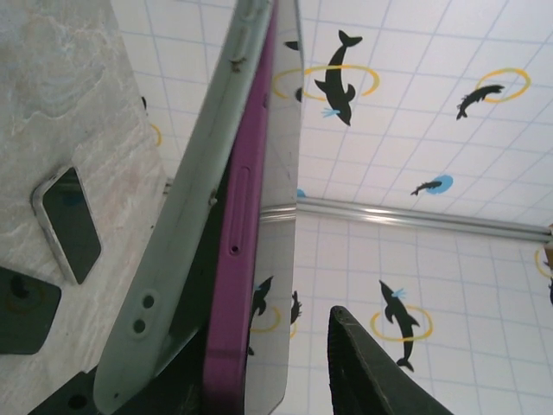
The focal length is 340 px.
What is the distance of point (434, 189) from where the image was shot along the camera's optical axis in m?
0.756

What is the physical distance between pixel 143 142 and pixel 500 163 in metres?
0.692

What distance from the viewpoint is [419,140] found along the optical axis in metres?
0.637

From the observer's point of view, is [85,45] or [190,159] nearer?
[190,159]

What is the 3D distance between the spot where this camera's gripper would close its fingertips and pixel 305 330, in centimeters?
64.6

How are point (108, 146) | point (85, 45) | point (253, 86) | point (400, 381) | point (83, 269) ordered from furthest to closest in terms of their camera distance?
point (108, 146) > point (83, 269) > point (85, 45) > point (253, 86) > point (400, 381)

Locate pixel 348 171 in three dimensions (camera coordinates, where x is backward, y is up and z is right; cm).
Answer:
(-73.4, 8.1, 15.8)

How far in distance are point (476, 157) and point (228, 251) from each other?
0.723 m

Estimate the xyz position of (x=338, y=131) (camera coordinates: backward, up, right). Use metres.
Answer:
(-0.639, 0.146, 0.118)

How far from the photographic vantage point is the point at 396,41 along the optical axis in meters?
0.480

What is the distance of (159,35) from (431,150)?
20.59 inches

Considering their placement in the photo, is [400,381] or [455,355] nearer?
[400,381]

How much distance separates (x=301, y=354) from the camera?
67.8cm

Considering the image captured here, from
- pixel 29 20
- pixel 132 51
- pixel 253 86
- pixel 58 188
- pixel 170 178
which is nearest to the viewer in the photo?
pixel 253 86

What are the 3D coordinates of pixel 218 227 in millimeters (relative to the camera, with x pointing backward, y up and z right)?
(-74, -4, -12)

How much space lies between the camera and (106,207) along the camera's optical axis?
1.675ft

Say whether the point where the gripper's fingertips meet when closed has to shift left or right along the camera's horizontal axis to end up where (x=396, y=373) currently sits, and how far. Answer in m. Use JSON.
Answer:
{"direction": "right", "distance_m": 0.020}

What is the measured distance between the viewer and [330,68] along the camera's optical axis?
0.528 m

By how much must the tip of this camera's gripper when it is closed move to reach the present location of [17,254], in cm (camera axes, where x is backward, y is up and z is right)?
(-24.3, -1.3, -26.2)

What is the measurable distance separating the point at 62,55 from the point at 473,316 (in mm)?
868

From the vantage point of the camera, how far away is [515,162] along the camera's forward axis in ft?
2.166

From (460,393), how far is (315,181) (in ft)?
1.710

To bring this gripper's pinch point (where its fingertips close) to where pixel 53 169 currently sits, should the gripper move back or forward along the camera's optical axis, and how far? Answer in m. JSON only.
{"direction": "forward", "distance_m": 0.280}

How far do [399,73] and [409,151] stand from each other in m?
0.185

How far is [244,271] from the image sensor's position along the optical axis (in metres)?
0.069

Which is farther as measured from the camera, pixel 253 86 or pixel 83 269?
pixel 83 269

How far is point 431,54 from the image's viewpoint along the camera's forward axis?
19.37 inches
